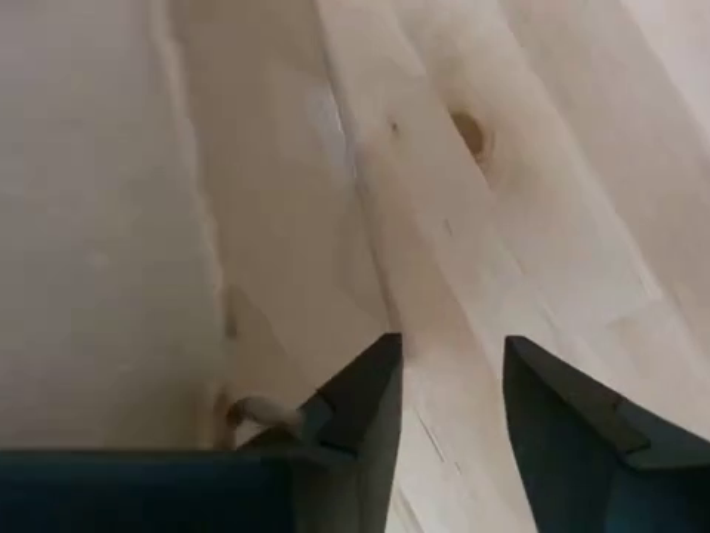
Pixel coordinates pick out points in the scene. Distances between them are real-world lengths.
Going straight from pixel (542, 434) to pixel (576, 441) covers 0.5in.
Between pixel (536, 401) and pixel (567, 433), the distance is 0.4in.
The 3D distance between pixel (679, 478) and pixel (638, 421) comes to 0.8in.
Pixel (571, 458) sits 2.6in from the camera.
The estimated depth of pixel (542, 434) from the camera is 3.0in.
From where the picture was taken, pixel (679, 478) is about 1.7in away.
